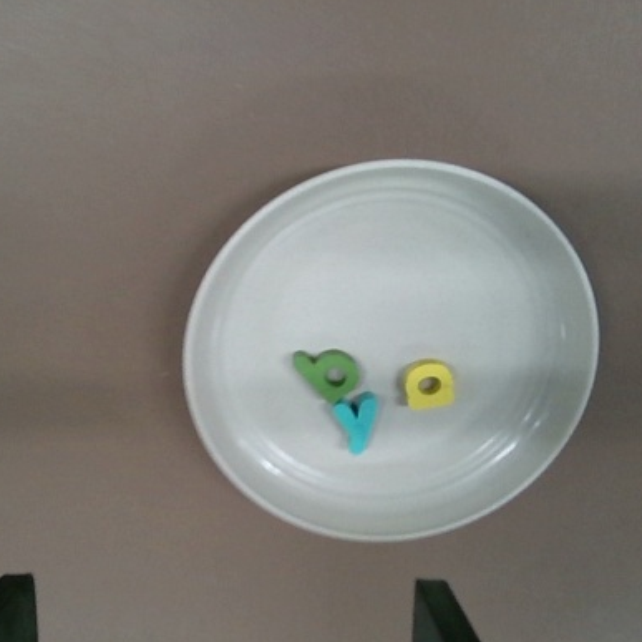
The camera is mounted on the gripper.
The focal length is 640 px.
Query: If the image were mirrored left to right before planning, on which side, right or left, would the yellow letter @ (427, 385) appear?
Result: Left.
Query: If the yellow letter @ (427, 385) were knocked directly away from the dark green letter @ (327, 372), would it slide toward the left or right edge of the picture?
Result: Right.
